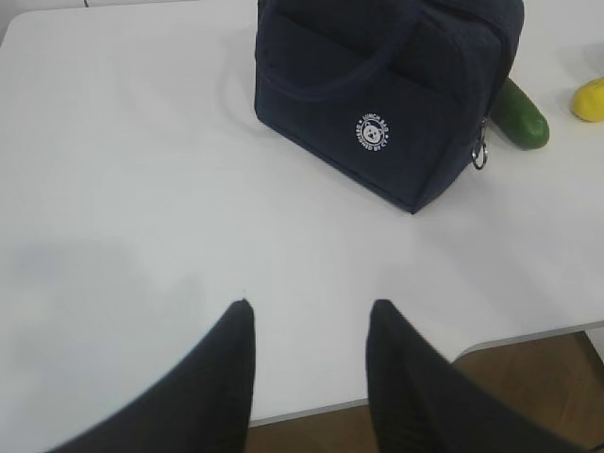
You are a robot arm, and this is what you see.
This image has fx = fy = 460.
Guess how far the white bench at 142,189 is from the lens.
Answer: 457mm
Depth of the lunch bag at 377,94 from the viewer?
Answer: 383mm
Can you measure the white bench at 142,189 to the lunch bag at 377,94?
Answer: 242mm
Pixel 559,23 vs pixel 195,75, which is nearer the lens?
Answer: pixel 195,75
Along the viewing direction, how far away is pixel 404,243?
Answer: 428mm
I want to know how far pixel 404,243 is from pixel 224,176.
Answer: 190mm
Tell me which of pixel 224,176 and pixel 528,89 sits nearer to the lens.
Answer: pixel 224,176
